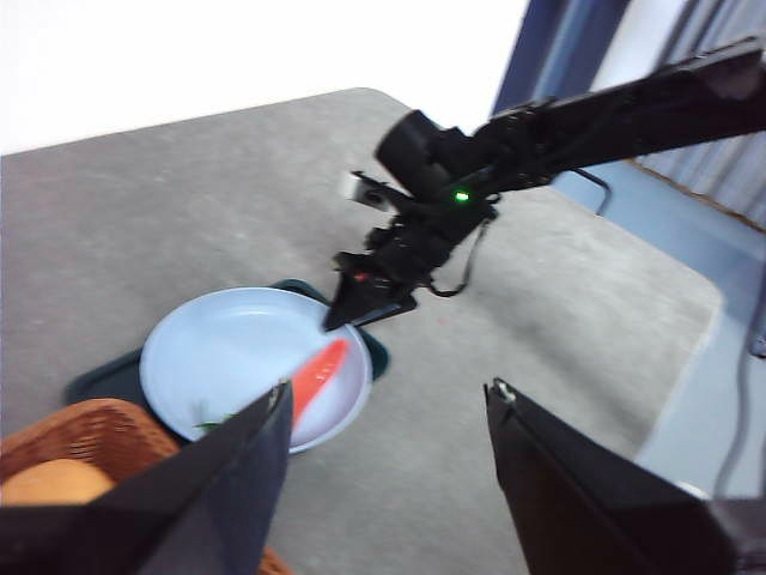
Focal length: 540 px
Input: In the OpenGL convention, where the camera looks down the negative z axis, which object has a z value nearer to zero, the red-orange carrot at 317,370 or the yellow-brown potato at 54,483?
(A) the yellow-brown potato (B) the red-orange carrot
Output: (A) the yellow-brown potato
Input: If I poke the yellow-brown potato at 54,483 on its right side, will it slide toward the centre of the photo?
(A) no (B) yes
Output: (A) no
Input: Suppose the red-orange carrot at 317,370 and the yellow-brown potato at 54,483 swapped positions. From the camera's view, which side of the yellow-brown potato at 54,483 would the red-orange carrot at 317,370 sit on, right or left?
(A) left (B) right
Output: (A) left
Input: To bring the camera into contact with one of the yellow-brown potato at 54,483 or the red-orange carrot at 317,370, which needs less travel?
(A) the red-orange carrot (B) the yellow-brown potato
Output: (B) the yellow-brown potato
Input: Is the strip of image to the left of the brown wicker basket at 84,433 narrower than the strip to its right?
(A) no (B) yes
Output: (B) yes
